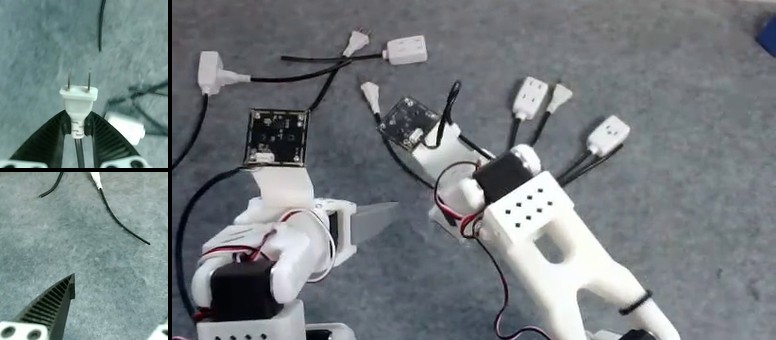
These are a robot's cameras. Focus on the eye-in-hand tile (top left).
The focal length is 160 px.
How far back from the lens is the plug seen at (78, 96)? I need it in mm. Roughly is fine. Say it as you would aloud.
One hundred nine millimetres.
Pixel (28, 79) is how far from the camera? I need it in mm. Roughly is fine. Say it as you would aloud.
One hundred ninety-seven millimetres.
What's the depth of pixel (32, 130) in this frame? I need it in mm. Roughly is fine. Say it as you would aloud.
Two hundred five millimetres.
